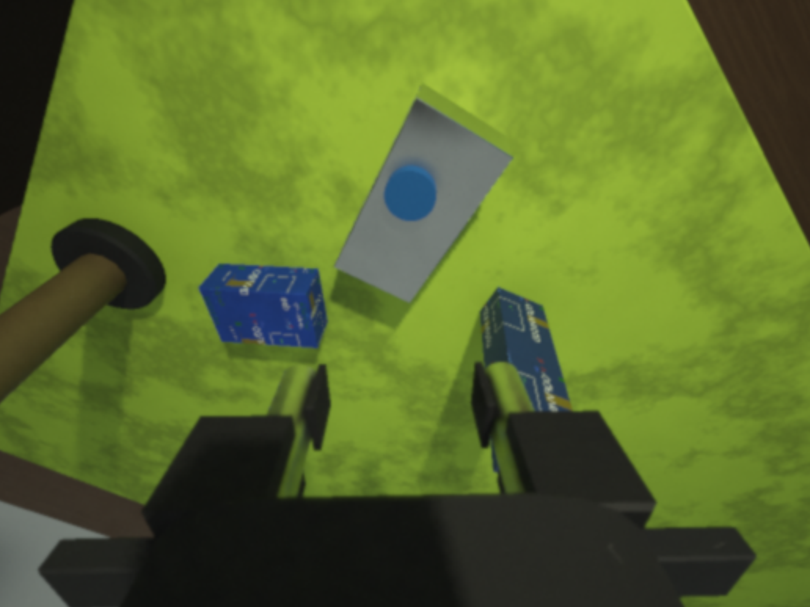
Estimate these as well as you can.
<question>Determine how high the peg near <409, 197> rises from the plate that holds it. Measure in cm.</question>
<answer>0.9</answer>
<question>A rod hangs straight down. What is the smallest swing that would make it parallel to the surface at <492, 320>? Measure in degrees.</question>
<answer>0</answer>
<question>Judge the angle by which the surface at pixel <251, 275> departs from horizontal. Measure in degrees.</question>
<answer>90</answer>
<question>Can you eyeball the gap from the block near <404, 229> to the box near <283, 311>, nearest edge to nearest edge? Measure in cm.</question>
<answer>4.4</answer>
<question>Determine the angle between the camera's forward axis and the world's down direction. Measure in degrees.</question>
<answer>39</answer>
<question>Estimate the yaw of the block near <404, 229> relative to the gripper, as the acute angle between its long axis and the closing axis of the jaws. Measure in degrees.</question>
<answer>62</answer>
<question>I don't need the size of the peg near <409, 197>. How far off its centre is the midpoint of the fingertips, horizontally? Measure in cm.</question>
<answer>1.1</answer>
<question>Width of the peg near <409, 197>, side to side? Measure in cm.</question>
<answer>3.3</answer>
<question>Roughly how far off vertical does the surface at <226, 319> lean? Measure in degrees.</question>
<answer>90</answer>
